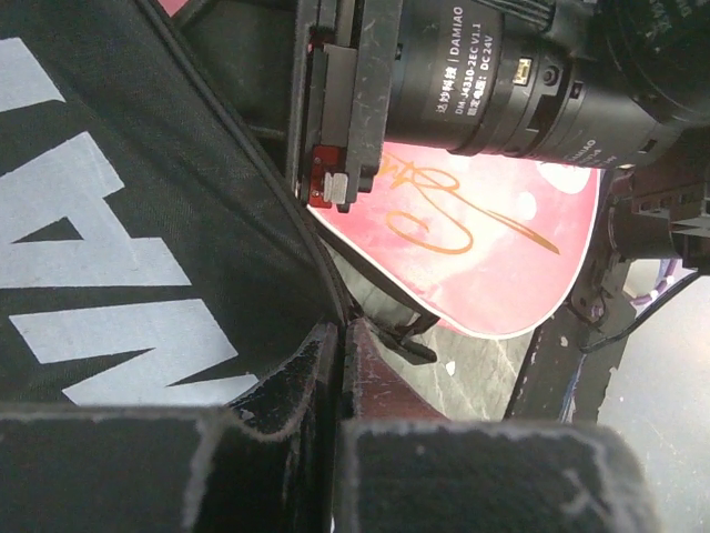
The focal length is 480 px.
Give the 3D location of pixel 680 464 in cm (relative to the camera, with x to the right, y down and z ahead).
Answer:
(37.7, 22.9, 53.8)

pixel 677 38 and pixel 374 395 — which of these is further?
pixel 677 38

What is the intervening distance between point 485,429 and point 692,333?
25.65 inches

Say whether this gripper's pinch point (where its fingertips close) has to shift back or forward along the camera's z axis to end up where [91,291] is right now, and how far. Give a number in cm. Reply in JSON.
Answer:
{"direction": "forward", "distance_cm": 4.4}

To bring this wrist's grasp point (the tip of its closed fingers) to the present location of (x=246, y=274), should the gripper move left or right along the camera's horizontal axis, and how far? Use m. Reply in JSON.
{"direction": "left", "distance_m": 0.039}

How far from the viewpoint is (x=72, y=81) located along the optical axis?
0.17 metres

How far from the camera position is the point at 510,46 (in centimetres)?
14.0

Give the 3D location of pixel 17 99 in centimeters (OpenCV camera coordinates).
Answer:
(-12.3, -6.1, 17.6)

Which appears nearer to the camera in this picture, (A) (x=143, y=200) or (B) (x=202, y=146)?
(B) (x=202, y=146)

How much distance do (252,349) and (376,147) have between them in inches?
3.98

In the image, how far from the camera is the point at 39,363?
0.20 meters

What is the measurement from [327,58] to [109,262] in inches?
4.74

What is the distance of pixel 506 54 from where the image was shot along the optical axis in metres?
0.14

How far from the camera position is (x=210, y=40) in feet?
0.45

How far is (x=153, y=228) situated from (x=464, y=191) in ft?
0.66

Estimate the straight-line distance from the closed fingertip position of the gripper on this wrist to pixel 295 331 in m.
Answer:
0.04

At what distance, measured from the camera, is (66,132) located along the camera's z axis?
18.3 centimetres

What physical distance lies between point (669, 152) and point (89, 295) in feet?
0.77

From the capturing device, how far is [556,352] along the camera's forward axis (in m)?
0.41

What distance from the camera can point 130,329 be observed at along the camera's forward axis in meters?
0.20

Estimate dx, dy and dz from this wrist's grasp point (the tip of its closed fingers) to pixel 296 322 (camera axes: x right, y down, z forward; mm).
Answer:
(-19, 3, 37)

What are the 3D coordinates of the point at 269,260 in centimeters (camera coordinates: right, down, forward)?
(-3.2, -0.2, 18.0)

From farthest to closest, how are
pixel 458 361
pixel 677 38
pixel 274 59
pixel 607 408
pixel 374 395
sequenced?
pixel 607 408, pixel 458 361, pixel 274 59, pixel 677 38, pixel 374 395

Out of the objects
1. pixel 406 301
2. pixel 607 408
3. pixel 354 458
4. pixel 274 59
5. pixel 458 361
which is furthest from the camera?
pixel 607 408

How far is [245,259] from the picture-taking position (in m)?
0.18

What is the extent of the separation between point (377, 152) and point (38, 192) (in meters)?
0.14
